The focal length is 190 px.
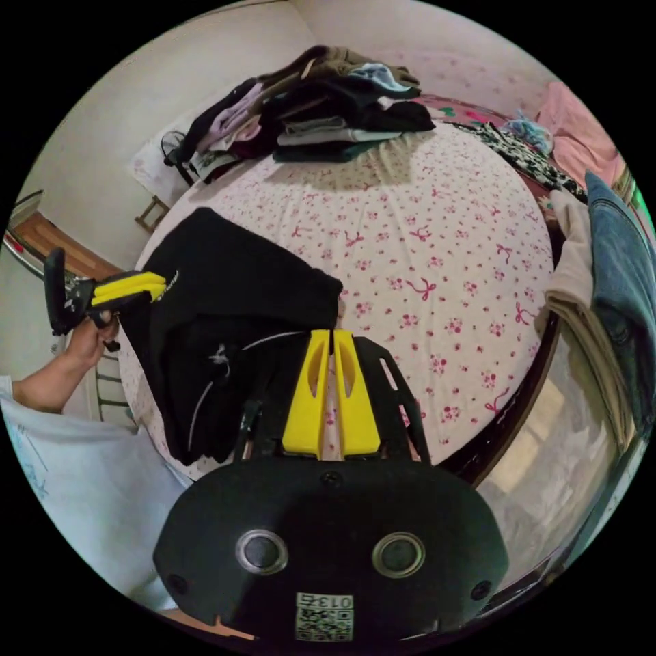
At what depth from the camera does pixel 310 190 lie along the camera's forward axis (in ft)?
0.92

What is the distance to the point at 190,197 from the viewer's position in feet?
1.71

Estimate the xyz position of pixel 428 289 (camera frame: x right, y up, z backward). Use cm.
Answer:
(9.9, 4.3, -17.4)

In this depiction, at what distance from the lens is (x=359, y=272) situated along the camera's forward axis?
0.20 m

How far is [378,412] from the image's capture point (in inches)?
2.70

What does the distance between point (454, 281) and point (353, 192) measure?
0.20 m

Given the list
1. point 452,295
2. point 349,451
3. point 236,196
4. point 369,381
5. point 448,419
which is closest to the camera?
point 349,451

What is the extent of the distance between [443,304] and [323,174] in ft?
1.06

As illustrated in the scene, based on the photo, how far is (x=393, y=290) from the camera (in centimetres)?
18.3

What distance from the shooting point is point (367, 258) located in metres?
0.20

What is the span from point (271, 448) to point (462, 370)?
16.4 cm

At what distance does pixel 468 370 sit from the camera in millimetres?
142

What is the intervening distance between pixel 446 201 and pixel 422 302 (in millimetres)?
172

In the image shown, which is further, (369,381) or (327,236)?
(327,236)

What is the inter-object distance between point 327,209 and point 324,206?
0.01 metres

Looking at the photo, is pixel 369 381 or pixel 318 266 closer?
pixel 369 381

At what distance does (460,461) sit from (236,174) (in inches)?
31.49

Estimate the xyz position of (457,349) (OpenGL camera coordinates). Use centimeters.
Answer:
(11.6, -1.5, -15.0)

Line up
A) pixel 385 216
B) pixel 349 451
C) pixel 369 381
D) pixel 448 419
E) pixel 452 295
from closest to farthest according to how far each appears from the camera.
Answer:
1. pixel 349 451
2. pixel 369 381
3. pixel 448 419
4. pixel 452 295
5. pixel 385 216

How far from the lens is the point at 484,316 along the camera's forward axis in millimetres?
150

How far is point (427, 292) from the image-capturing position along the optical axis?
173 mm

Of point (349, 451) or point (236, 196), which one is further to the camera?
point (236, 196)

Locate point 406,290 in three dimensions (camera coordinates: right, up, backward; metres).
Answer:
(0.077, 0.043, -0.180)
